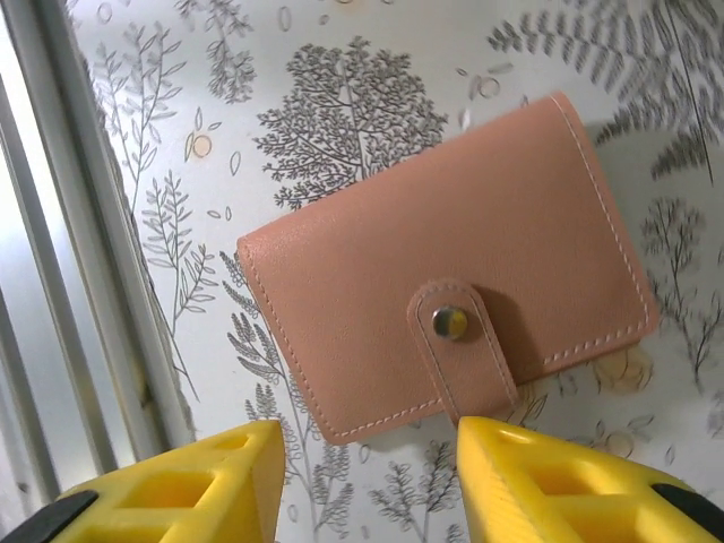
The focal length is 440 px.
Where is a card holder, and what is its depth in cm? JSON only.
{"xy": [372, 272], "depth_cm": 12.9}
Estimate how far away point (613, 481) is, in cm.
6.3
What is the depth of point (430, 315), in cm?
12.4
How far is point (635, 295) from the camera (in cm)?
11.9
